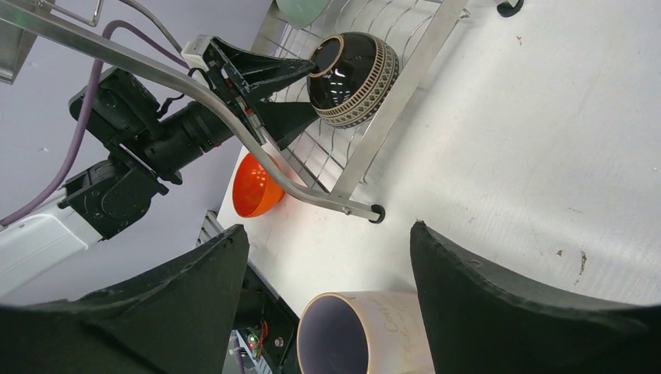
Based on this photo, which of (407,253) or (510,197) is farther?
(407,253)

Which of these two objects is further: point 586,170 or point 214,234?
point 214,234

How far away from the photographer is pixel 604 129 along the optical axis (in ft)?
0.876

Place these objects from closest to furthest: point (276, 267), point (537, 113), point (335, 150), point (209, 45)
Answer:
point (537, 113)
point (209, 45)
point (335, 150)
point (276, 267)

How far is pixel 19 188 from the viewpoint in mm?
561

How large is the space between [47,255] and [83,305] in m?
0.352

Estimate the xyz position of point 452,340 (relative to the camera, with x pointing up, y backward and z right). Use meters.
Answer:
(-0.044, -0.098, 0.035)

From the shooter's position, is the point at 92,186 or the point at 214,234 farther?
the point at 214,234

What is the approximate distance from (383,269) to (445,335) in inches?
11.59

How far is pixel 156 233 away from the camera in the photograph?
0.728 meters

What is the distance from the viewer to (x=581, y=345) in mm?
51

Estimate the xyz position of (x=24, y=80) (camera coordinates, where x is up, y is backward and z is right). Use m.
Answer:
(0.171, -0.522, -0.480)

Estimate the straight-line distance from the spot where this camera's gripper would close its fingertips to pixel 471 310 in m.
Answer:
0.076

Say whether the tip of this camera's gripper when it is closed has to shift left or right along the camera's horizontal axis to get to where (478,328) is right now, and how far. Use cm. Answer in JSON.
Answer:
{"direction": "right", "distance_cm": 3.7}

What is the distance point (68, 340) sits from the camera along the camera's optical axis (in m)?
0.049

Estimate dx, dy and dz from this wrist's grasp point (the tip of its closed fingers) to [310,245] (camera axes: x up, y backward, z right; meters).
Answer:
(-0.063, -0.346, -0.029)

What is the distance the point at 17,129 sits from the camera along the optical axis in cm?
53.5

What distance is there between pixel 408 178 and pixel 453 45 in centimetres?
16.2

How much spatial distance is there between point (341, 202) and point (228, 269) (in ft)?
0.802

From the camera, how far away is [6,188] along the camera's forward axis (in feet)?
1.806

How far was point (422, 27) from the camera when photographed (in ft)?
1.380

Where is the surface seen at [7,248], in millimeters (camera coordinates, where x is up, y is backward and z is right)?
(-54, -305, -297)

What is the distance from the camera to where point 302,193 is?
321 millimetres

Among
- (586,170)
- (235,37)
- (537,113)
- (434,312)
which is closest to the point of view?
(434,312)

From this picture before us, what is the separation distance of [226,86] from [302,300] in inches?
12.04

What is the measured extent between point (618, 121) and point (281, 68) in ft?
1.004

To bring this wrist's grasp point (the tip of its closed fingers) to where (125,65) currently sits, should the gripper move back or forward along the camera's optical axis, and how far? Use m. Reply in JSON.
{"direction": "forward", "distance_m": 0.045}
